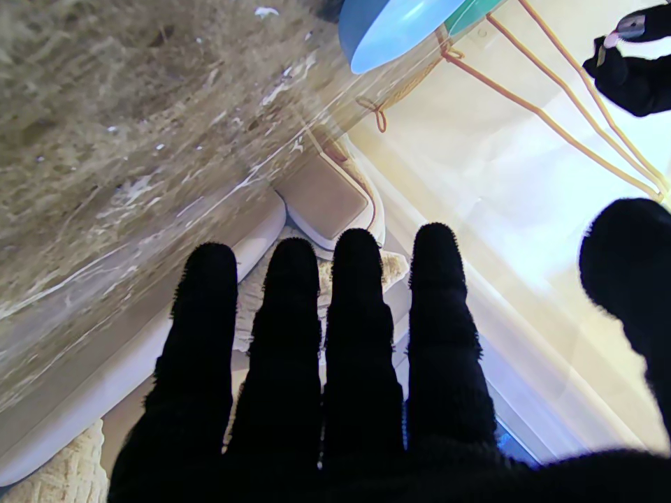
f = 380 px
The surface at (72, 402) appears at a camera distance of 0.50 metres.
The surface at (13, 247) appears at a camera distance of 0.16 metres.
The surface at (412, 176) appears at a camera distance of 0.54 metres.
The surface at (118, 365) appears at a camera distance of 0.51 metres.
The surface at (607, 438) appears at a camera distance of 0.48 metres.
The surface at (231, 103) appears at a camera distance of 0.19 metres.
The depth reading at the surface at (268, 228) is 0.52 metres.
